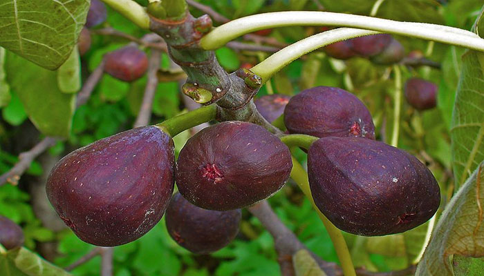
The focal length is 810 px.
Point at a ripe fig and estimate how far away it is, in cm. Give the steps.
Location: (370, 185)
Edge pixels: (308, 163), (436, 209)
Size in pixels = sqrt((436 - 308)**2 + (209 - 163)**2) = 136 px
True size ~ 5.2 cm
Distance from the camera = focal length * true size / size in pixels = 810 * 5.2 / 136 = 31.0 cm
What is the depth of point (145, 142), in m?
0.31
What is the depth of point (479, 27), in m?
0.36
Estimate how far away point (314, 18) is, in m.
0.29
